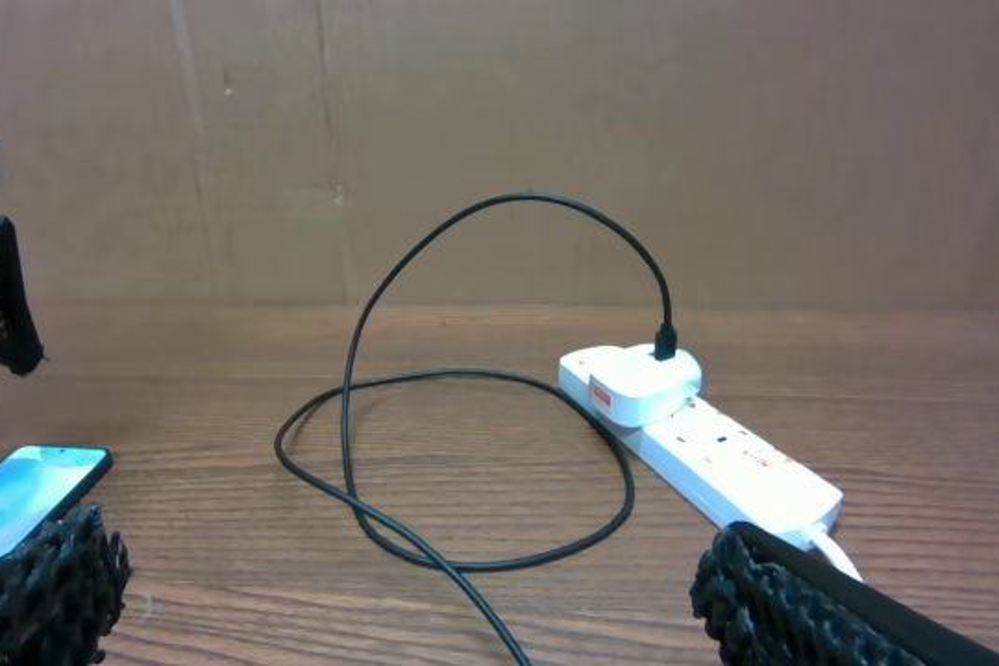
In the photo, the power strip located at <746, 483> is found to the right of the gripper.
For alignment with the phone located at <34, 487>, the direction of travel is left.
The along-axis distance from the fingertips to the power strip located at <746, 483> works out to 0.195 m.
